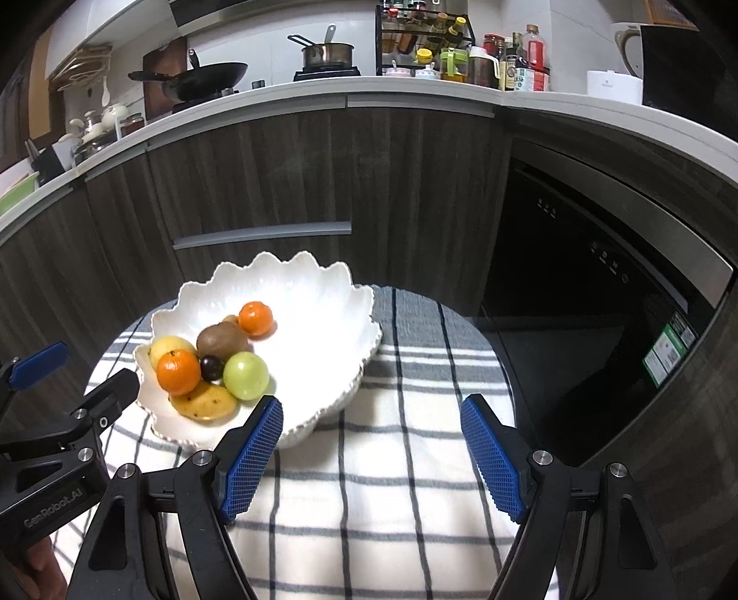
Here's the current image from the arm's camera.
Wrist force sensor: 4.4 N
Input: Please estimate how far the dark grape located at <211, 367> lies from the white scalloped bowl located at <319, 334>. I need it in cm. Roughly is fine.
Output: 14 cm
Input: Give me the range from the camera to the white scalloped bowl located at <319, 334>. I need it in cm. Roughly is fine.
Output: 35 cm
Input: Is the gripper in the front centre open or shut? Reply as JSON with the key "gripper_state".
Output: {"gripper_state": "open"}
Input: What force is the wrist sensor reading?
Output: 4.4 N
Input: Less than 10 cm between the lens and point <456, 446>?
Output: No
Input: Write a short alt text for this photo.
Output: A robot gripper faces a round table with a checked cloth in a kitchen with dark wood cabinets.
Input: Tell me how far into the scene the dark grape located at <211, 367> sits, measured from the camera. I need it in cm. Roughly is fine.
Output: 26 cm
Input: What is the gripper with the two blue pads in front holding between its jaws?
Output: Nothing
